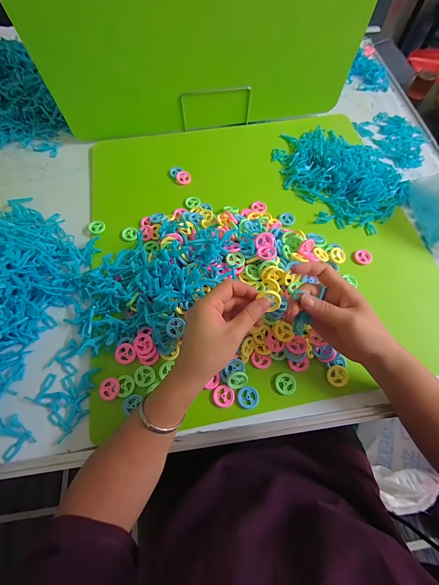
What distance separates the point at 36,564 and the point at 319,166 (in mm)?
678

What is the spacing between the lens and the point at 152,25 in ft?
1.88

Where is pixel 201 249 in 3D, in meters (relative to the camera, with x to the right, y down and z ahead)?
(-0.027, -0.067, 0.387)

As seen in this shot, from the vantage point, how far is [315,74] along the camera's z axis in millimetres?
566

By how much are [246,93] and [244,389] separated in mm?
570

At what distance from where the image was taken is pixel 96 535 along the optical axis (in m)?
0.25

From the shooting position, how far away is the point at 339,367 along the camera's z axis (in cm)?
36.7

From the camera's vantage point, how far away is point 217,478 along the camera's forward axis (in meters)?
0.35

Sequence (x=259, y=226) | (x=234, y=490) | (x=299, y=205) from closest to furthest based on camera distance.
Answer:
1. (x=234, y=490)
2. (x=259, y=226)
3. (x=299, y=205)

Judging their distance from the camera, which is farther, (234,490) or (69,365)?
(69,365)

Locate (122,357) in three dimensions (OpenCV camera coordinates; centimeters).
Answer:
(-14.3, 9.7, 37.0)

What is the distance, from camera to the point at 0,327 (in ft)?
1.15

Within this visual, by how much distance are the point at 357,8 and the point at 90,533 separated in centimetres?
87.6

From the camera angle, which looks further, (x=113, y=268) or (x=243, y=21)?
(x=243, y=21)

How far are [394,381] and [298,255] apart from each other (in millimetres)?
213

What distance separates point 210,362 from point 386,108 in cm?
74.6

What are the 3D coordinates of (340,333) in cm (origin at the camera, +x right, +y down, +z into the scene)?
(14.1, 4.8, 29.2)

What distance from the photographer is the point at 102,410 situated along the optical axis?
13.68 inches

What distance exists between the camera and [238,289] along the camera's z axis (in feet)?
0.97

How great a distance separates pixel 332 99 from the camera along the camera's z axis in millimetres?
575

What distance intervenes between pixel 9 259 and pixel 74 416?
0.774ft

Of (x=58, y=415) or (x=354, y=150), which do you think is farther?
(x=354, y=150)

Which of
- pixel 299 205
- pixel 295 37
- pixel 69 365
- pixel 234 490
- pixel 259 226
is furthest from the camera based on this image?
pixel 295 37
